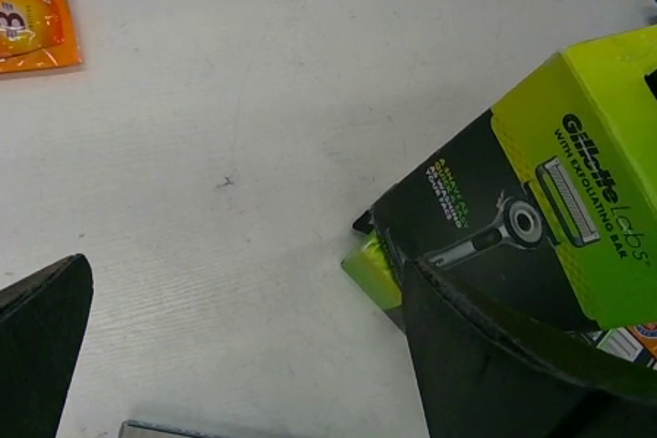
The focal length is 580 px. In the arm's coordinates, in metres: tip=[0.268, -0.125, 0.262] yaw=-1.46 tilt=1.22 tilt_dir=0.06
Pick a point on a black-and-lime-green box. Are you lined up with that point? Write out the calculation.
Black-and-lime-green box: at (568, 205)
Spot straight below the gripper: (210, 346)
Error right in the image ≈ 0.125 m
Error up in the image ≈ 0.037 m
Image right, in the arm's axes = (cos(yaw), sin(yaw)) = (cos(-1.46), sin(-1.46)) = (0.111, -0.994)
Image up, in the arm's axes = (-sin(yaw), cos(yaw)) = (0.994, 0.111)
Move = error right * image right + error up * image up = 0.125 * (0.111, -0.994) + 0.037 * (0.994, 0.111) = (0.051, -0.120) m
New position = tip + move = (0.268, -0.125) + (0.051, -0.120) = (0.319, -0.245) m
Length of the move = sqrt(0.051^2 + (-0.120)^2) = 0.130 m
Lined up (within 0.02 m)? 0.130 >= 0.02, so no
